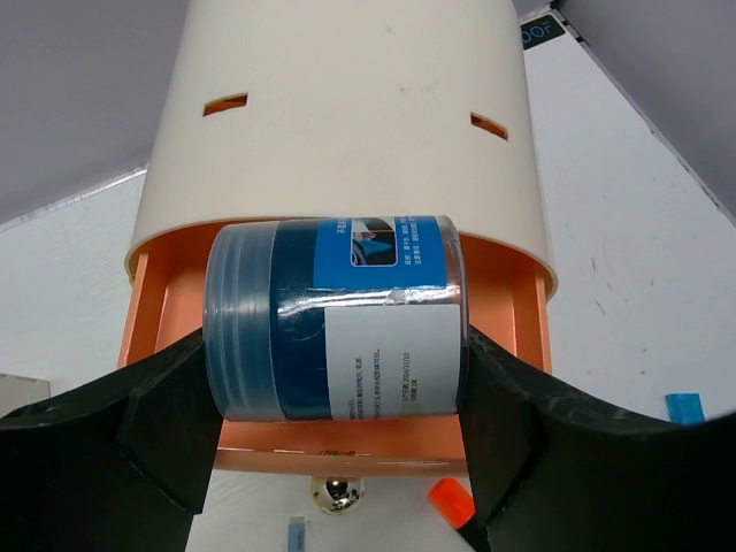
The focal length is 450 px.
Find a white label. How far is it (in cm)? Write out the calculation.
Position in the image: (392, 355)
Endpoints: (326, 364), (459, 359)
Span in the image = √((459 − 326)² + (364 − 359)²) = 133 px
True span ≈ 3.3 cm
Distance from the camera = focal length × true span / span in the image = 450 × 3.3 / 133 = 11.2 cm
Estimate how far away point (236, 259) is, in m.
0.113
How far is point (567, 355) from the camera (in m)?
0.415
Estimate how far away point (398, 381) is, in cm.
11.2
